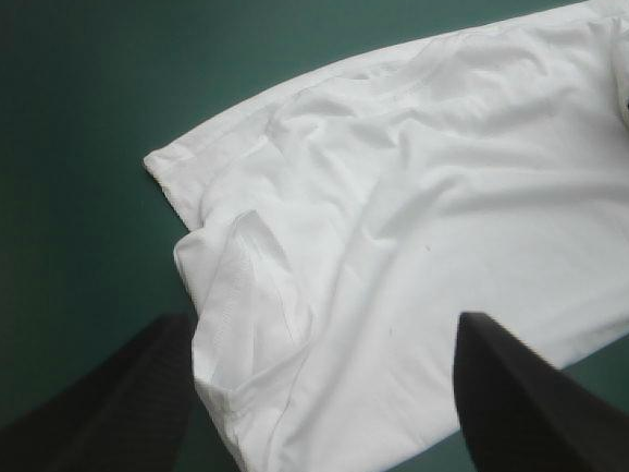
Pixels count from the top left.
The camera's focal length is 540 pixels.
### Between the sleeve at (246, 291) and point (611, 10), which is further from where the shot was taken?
point (611, 10)

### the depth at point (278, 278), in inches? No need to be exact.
16

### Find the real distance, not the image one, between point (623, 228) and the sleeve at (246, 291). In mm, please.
322

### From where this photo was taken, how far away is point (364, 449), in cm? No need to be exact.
39

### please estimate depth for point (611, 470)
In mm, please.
64

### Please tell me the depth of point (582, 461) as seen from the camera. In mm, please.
67

